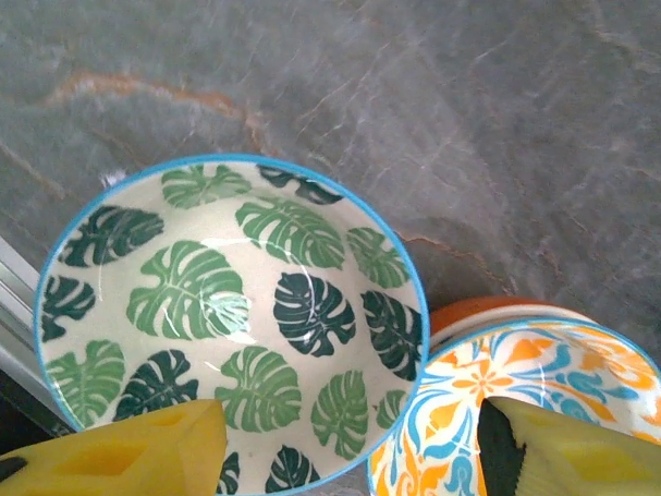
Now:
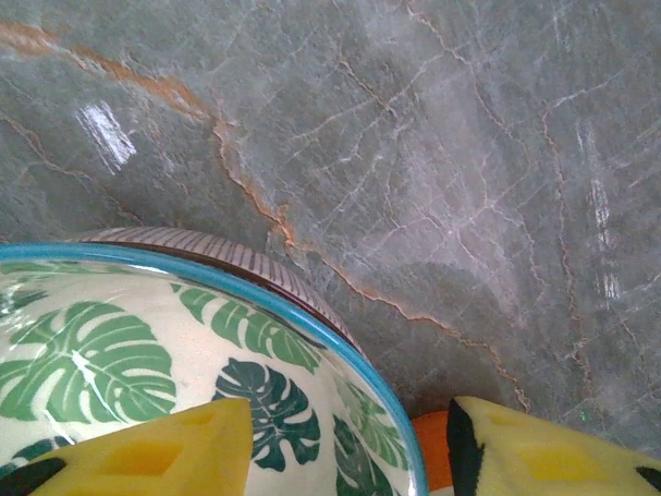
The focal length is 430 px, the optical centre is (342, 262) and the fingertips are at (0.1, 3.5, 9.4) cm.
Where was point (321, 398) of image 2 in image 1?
[351, 286]
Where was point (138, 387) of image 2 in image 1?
[222, 307]
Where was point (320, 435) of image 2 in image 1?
[354, 316]
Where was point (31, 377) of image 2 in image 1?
[151, 303]
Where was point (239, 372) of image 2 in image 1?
[290, 283]
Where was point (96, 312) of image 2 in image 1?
[189, 249]
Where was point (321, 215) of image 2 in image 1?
[328, 170]
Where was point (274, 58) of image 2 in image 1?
[280, 65]
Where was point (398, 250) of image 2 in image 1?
[387, 186]
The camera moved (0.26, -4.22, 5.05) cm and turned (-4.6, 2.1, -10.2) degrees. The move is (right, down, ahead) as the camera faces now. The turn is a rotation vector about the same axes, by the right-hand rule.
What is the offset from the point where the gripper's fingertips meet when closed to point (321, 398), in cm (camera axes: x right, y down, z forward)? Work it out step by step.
In image 1: (351, 286)
Lens distortion: small
Corrected for the turn = (351, 286) rotated by (4.6, -2.1, 10.2) degrees = (334, 251)
Disparity in y = 251 - 398 = -147 px
Pixels from centre = 251 - 262 = -11 px
Depth = (focal length × move down - pixels from centre × move ahead) / disparity = (430 × (-4.22) - (-11) × 5.05) / (-147) = (-1814.6 - (-55.55)) / (-147) = -1759.05 / (-147) = 12.0 cm
Right of the camera = (x - centre x) × depth / focal length = (321 - 342) × 12.0 / 430 = -0.6 cm
Down from the camera = (y - centre y) × depth / focal length = (398 - 262) × 12.0 / 430 = 3.8 cm
From the fingertips = (right, down, depth) - fingertips = (-0.6, 3.8, 12.0) - (0.1, 3.5, 9.4) = (-0.7, 0.3, 2.6) cm
Would the fingertips close on that exact spot? no
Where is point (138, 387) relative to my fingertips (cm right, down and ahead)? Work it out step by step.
In image 1: (222, 307)
Lens distortion: small
Corrected for the turn = (222, 307) rotated by (4.6, -2.1, 10.2) degrees = (202, 249)
Disparity in y = 249 - 387 = -138 px
Pixels from centre = 249 - 262 = -13 px
Depth = (focal length × move down - pixels from centre × move ahead) / disparity = (430 × (-4.22) - (-13) × 5.05) / (-138) = (-1814.6 - (-65.65)) / (-138) = -1748.95 / (-138) = 12.7 cm
Right of the camera = (x - centre x) × depth / focal length = (138 - 342) × 12.7 / 430 = -6.0 cm
Down from the camera = (y - centre y) × depth / focal length = (387 - 262) × 12.7 / 430 = 3.7 cm
From the fingertips = (right, down, depth) - fingertips = (-6.0, 3.7, 12.7) - (0.1, 3.5, 9.4) = (-6.1, 0.2, 3.3) cm
Would the fingertips close on that exact spot? no
